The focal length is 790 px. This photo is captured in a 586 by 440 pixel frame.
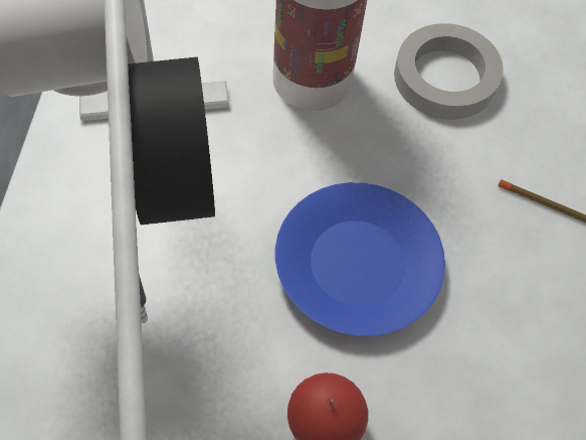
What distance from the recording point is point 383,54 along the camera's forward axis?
901mm

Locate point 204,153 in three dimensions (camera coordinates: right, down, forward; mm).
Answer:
(-52, -39, 461)

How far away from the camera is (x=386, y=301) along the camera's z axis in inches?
29.63

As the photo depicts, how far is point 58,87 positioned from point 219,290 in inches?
10.95

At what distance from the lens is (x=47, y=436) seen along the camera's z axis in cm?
68.1

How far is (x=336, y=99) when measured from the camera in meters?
0.854

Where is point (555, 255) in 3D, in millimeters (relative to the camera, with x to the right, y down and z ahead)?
(256, 34, 791)

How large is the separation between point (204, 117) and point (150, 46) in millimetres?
340

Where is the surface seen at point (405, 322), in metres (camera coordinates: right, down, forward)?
(0.102, 0.093, 0.728)

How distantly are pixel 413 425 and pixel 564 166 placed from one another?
12.76 inches

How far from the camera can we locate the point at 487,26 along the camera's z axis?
36.51 inches

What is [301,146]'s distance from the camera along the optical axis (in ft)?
2.746

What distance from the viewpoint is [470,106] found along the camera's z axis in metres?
0.847

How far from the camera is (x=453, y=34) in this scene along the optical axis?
888 millimetres

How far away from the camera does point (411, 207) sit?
78.7cm

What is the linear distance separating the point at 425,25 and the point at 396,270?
31.8 cm

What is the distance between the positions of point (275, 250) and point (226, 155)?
131 millimetres

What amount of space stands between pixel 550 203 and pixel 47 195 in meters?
0.508
